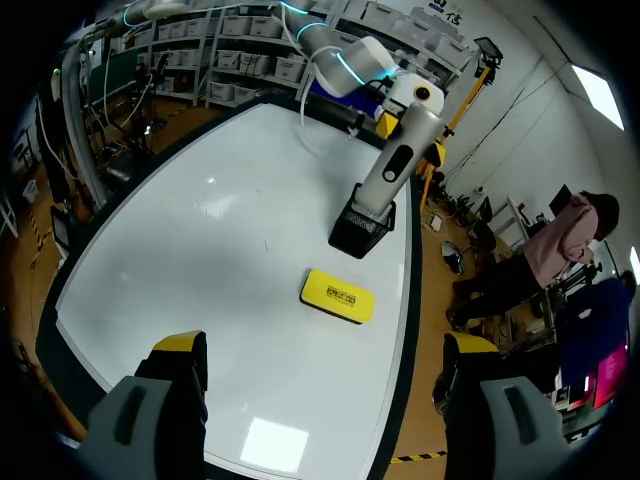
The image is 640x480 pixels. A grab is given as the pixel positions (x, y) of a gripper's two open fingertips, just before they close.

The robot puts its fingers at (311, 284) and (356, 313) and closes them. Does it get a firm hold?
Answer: No

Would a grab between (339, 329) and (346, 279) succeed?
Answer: Yes

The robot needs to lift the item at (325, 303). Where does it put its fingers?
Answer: [[326, 324], [341, 276]]

